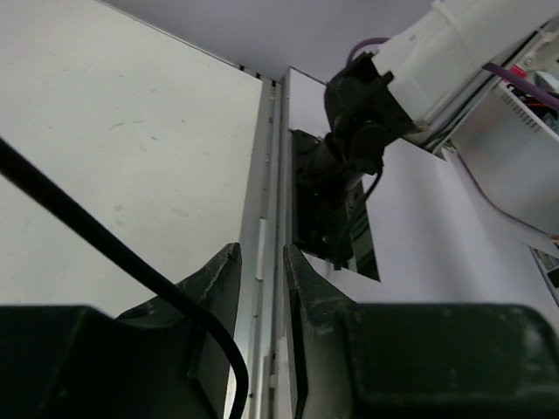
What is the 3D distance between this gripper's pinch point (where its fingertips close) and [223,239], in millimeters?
166

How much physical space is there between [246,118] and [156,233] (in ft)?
0.750

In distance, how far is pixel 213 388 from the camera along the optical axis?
0.094m

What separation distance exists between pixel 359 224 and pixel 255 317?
0.204 m

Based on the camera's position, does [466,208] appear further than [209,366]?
Yes

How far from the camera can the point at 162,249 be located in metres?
0.276

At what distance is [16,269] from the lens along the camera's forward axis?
218 millimetres

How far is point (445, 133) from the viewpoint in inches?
25.60

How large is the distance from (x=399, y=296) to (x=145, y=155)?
0.305m

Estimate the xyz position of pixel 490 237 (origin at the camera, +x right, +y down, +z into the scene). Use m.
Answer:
(0.365, 0.042, 0.570)

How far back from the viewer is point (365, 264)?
0.385 metres

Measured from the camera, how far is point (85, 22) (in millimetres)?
419

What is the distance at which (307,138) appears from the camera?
0.476 m

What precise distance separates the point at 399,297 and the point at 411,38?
258 millimetres

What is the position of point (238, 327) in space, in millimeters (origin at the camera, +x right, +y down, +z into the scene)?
(-27, 89, 265)

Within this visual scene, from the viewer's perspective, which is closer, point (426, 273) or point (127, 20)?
point (426, 273)

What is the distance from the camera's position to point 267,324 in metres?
0.278

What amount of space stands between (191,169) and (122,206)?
0.085 metres

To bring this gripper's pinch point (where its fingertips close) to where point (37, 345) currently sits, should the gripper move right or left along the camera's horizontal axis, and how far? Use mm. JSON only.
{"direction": "left", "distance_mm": 17}

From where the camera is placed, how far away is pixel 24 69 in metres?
0.327

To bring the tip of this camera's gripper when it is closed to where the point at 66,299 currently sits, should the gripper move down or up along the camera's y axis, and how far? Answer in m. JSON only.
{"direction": "down", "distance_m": 0.040}

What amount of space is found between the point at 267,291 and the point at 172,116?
0.737 feet

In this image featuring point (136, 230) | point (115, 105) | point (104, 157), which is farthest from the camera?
point (115, 105)

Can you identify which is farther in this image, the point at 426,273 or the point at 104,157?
the point at 426,273

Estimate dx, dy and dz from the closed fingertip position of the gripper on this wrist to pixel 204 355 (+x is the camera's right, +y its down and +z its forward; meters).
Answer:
(-0.011, 0.018, -0.067)

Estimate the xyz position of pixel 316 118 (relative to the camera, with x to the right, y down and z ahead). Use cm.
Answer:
(6.8, -14.7, 53.4)

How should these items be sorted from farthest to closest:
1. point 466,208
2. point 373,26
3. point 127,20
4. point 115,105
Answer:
point 466,208, point 373,26, point 127,20, point 115,105
